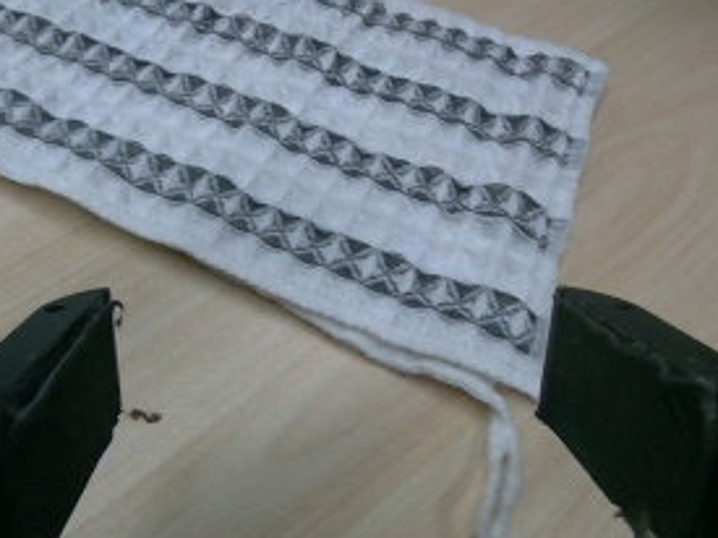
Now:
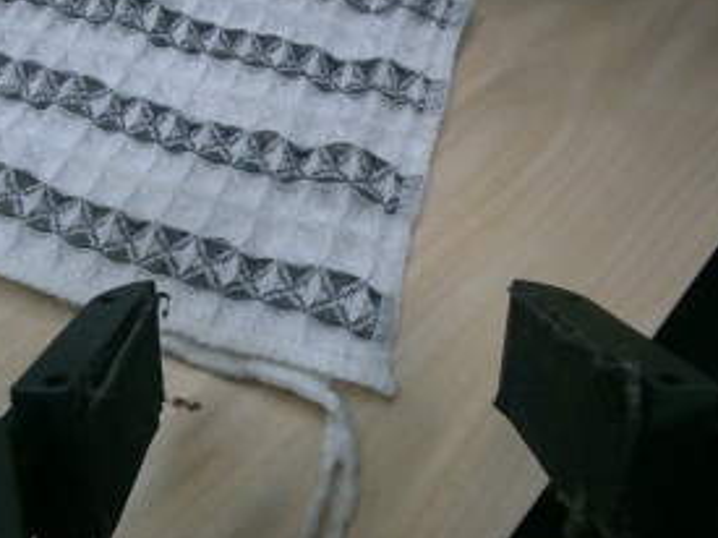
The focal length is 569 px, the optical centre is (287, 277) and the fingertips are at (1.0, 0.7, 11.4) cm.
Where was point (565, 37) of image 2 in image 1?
[683, 114]
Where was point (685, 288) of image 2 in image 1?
out of view
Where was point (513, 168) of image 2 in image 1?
[642, 222]
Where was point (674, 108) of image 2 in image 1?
out of view
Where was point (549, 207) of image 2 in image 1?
[676, 259]
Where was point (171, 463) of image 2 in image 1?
[355, 441]
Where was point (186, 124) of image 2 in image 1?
[359, 153]
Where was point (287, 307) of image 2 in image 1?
[459, 318]
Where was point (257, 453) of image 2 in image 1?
[430, 440]
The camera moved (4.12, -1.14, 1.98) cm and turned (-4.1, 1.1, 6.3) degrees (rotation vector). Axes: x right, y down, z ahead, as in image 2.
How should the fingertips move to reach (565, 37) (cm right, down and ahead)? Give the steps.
Same point in image 1: (683, 114)
Lens distortion: small
Corrected for the turn = (683, 114) rotated by (4.1, -1.1, -6.3) degrees = (654, 29)
Disparity in x = 654 − 565 = 89 px
Pixels from centre = 654 − 287 = 367 px
Depth = (focal length × move right − pixels from centre × move ahead) ÷ disparity = (569 × 4.12 − 367 × 1.98) ÷ 89 = (2344.28 − 726.66) ÷ 89 = 1617.62 ÷ 89 = 18.2 cm
Right of the camera = (x − centre x) × depth ÷ focal length = (565 − 287) × 18.2 ÷ 569 = 8.9 cm
Down from the camera = (y − centre y) × depth ÷ focal length = (37 − 277) × 18.2 ÷ 569 = -7.7 cm
From the fingertips = (right, down, depth) − fingertips = (8.9, -7.7, 18.2) − (1.0, 0.7, 11.4) = (7.9, -8.4, 6.8) cm
Is that point where the fingertips would close? no
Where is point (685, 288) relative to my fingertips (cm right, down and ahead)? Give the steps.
Same point in image 1: out of view, so can't triangulate
Depth ≈ 13.6 cm
Right of the camera = (x − centre x) × depth ÷ focal length = (685 − 287) × 13.6 ÷ 569 = 9.5 cm
Down from the camera = (y − centre y) × depth ÷ focal length = (288 − 277) × 13.6 ÷ 569 = 0.3 cm
From the fingertips = (right, down, depth) − fingertips = (9.5, 0.3, 13.6) − (1.0, 0.7, 11.4) = (8.5, -0.4, 2.2) cm
Is that point where the fingertips would close? no
